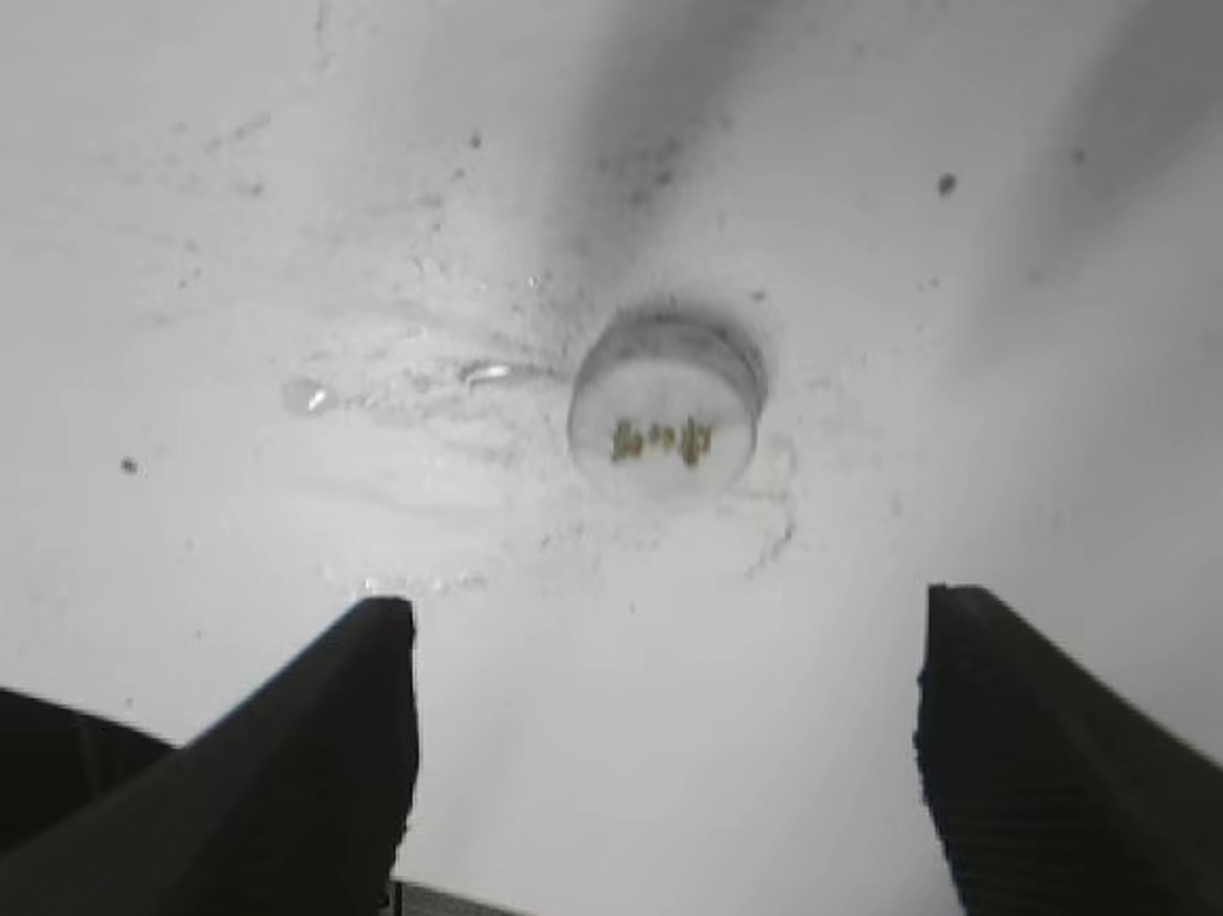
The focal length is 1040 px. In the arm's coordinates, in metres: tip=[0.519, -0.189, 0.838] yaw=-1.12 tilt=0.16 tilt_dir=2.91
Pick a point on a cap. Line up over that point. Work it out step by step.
Cap: at (665, 405)
Where the gripper would land: (696, 466)
Gap right in the picture ≈ -0.005 m
Gap up in the picture ≈ 0.010 m
Picture right, in the arm's axes = (cos(yaw), sin(yaw)) = (cos(-1.12), sin(-1.12)) = (0.436, -0.900)
Picture up, in the arm's axes = (-sin(yaw), cos(yaw)) = (0.900, 0.436)
Move = gap right × picture right + gap up × picture up = -0.005 × (0.436, -0.900) + 0.010 × (0.900, 0.436) = (0.007, 0.009) m
Target = tip + move = (0.519, -0.189) + (0.007, 0.009) = (0.526, -0.180) m
Length of the move = √(0.007² + 0.009²) = 0.011 m
Lined up before moving (within 0.02 m)? 0.011 < 0.02, so yes
